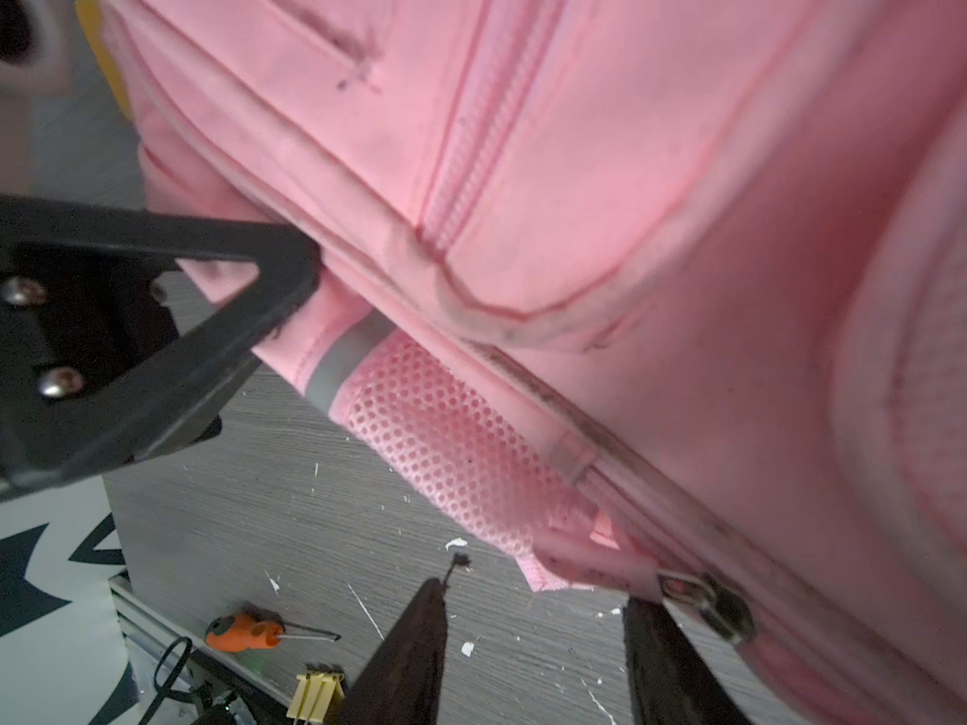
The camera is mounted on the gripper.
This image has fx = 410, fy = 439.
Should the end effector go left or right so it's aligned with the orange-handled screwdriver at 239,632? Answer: left
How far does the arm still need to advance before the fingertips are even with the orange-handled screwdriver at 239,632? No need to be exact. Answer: 0.14 meters
